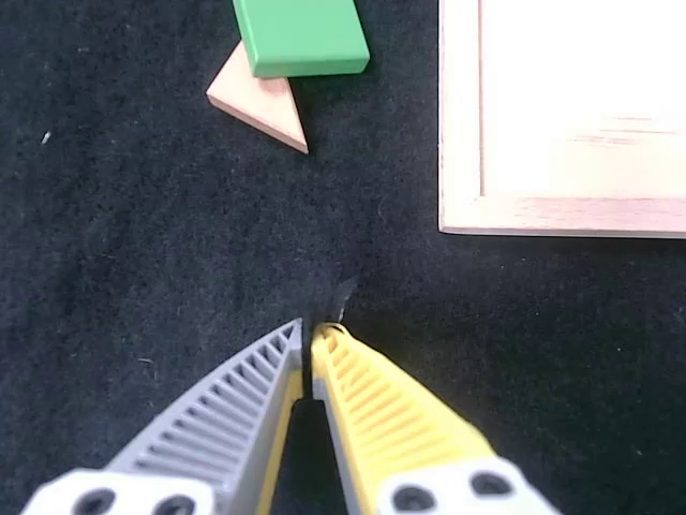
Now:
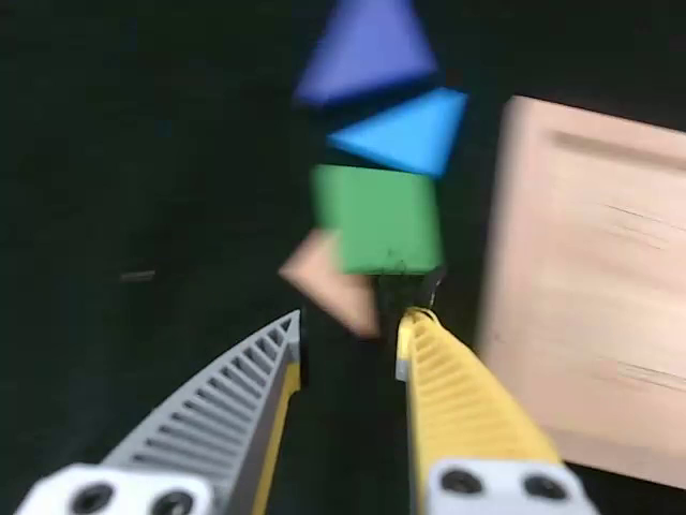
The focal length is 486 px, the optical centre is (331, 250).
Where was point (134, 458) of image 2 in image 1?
on the gripper
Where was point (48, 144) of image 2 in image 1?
out of view
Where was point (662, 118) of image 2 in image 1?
out of view
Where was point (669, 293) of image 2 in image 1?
[623, 44]
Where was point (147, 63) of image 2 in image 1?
out of view
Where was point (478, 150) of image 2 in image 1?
out of view
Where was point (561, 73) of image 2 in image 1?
out of view
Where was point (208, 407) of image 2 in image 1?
on the gripper
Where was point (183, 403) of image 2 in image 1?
on the gripper
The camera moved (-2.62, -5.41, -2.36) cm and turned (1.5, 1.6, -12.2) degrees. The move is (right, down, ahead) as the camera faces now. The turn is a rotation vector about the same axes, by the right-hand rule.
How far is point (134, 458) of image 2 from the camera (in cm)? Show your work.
In image 1: it moves with the camera, so can't triangulate
Estimated depth ≈ 8.2 cm
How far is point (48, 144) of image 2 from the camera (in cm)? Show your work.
In image 1: out of view, so can't triangulate
Estimated depth ≈ 18.3 cm
